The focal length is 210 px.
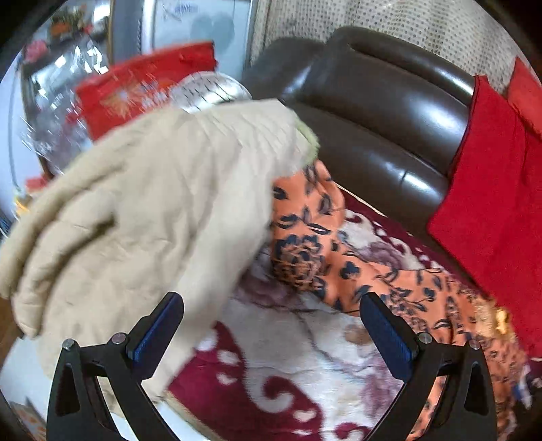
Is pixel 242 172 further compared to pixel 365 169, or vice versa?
pixel 365 169

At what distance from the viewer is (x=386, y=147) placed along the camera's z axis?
0.405 meters

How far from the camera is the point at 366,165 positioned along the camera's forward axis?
41.7cm

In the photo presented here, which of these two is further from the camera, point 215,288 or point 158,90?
point 158,90

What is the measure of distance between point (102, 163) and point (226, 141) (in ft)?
0.407

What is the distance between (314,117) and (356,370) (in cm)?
54.7

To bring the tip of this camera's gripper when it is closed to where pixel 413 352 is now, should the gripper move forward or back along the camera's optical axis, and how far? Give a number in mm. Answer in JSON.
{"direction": "back", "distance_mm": 78}

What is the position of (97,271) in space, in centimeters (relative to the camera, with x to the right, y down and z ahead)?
(-15.5, 3.5, 13.8)

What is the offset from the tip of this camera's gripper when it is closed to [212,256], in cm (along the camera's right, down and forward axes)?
(-4.8, -1.4, 4.5)

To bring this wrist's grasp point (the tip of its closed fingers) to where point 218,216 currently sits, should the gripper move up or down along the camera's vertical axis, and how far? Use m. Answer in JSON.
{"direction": "up", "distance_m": 0.049}

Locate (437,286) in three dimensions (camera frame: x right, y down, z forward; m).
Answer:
(0.299, 0.093, 0.265)

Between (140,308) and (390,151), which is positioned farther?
(390,151)

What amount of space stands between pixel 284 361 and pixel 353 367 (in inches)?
3.38

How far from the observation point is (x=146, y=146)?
0.150 metres

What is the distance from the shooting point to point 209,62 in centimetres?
28.5

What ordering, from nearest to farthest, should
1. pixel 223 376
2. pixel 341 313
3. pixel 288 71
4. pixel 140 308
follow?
pixel 140 308 < pixel 223 376 < pixel 341 313 < pixel 288 71

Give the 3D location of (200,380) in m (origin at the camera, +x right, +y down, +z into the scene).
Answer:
(-0.073, 0.159, 0.173)

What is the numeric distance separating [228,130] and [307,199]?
0.112 metres

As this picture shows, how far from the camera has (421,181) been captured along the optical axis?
364 mm

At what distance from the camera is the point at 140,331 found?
0.068m

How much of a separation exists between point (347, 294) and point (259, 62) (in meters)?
0.836

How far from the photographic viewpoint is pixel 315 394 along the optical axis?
0.569 ft

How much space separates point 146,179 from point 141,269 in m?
0.076

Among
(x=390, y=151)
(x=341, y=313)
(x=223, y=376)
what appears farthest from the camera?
(x=390, y=151)

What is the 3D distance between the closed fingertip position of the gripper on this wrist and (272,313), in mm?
121

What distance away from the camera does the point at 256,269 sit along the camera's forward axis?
0.273 meters

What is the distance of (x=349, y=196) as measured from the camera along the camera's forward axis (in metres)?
0.426
